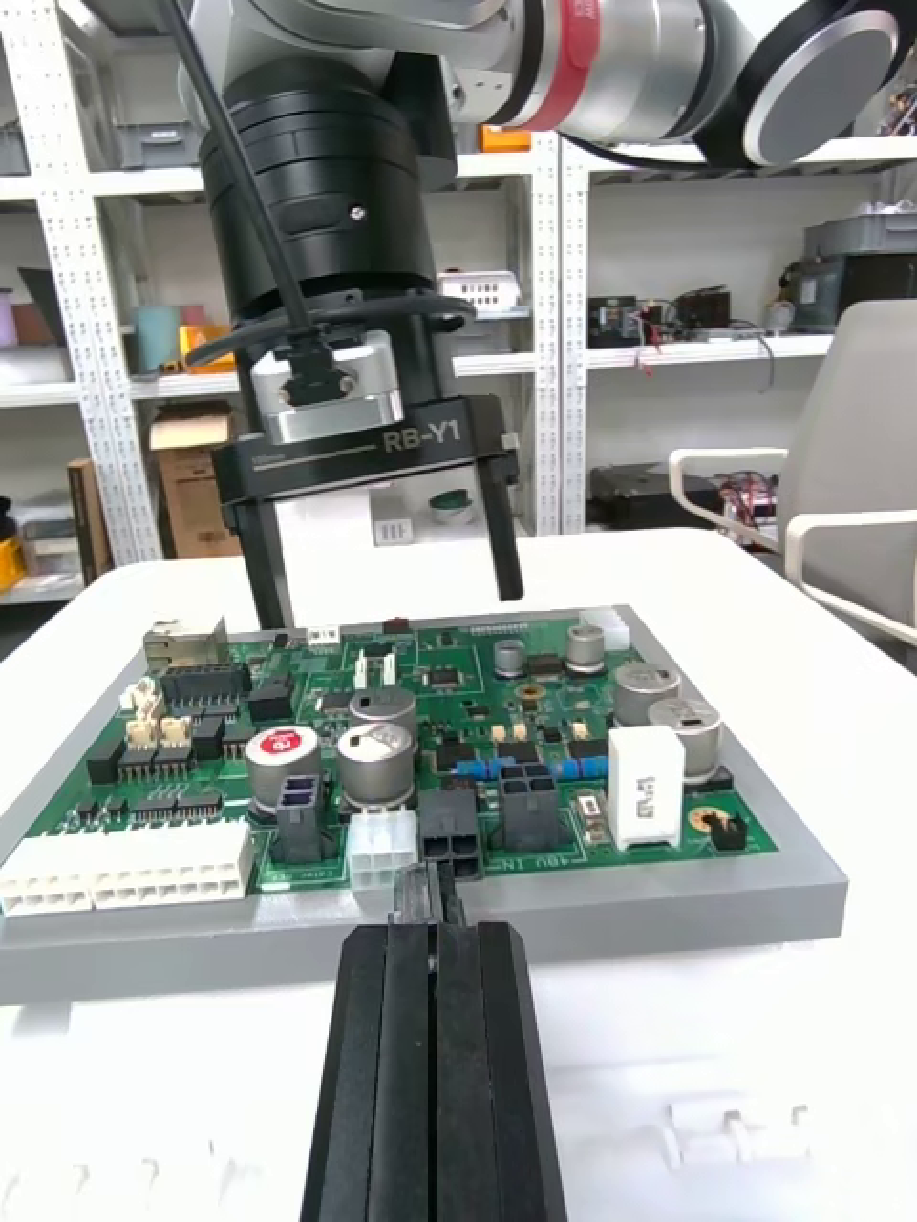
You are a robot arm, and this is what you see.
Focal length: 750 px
How far should the white connector at (201, 863) move left/right, up/down and forward/back, in the camera's frame, to reach where the white relay block at (644, 774) is? A rough figure will do. 4 inches right; 1 inch up; 0 inches forward
Is the white relay block at (644, 774) too wide for a parallel gripper with a 1.4 inches stroke? Reply YES or NO. NO
